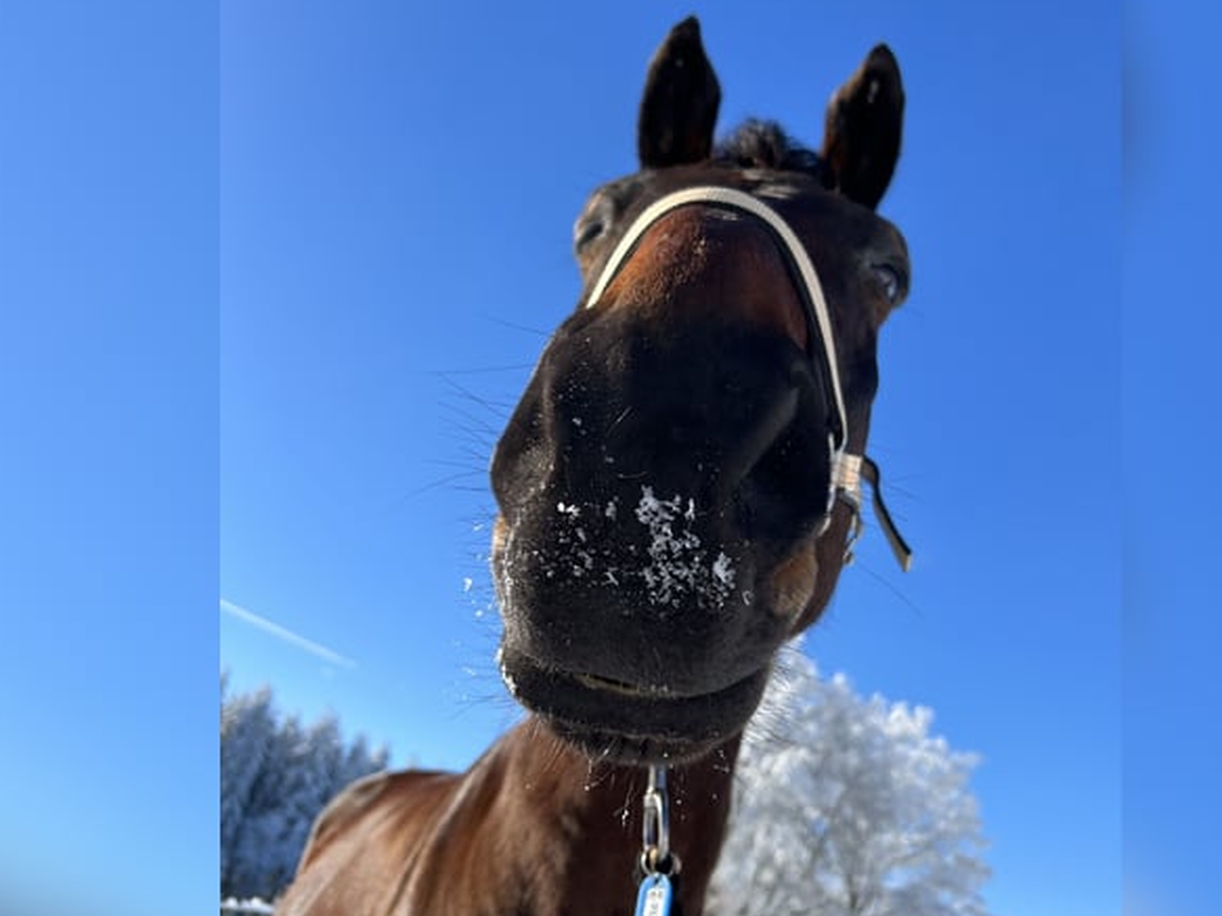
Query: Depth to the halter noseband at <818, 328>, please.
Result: Approximately 79.7 cm.
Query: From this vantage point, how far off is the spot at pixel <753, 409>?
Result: Depth: 63.3 cm.
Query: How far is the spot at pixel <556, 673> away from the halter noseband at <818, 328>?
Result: Around 30.4 cm.
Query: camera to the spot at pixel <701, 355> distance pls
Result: Roughly 64.1 cm from the viewpoint.
